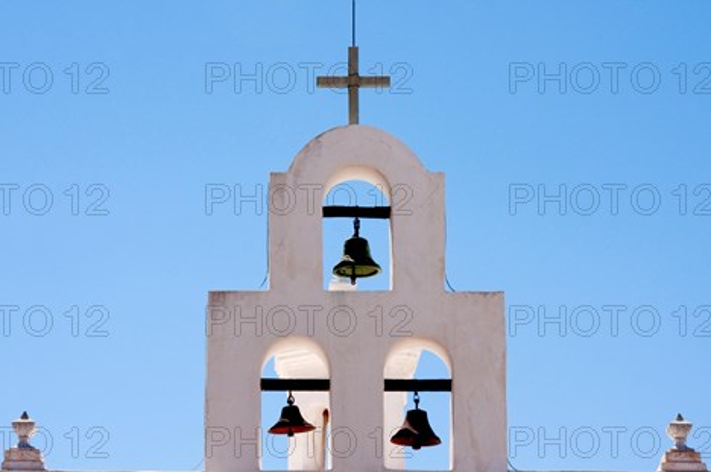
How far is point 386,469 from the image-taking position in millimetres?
20715

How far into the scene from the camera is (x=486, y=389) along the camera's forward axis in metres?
21.0

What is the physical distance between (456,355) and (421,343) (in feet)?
1.20

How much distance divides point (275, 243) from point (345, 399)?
1.58 m

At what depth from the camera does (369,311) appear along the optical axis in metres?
21.2

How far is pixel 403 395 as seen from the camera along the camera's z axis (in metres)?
23.8

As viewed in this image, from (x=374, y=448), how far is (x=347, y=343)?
3.30 ft

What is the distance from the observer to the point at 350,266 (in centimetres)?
2252

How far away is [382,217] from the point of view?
859 inches

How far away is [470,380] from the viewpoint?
21045 mm

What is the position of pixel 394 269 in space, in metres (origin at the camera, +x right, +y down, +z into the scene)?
(0.35, 0.30, 21.33)

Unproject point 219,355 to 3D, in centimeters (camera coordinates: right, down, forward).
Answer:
(-121, 107, 2100)

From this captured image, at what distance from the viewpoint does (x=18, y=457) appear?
20713 millimetres

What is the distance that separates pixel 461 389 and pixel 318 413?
309cm

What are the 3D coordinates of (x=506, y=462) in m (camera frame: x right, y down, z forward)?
(1.34, 2.00, 20.83)

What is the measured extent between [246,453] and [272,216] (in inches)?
87.7

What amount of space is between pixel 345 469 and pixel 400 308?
1.57m

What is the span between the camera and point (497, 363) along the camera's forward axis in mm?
21092
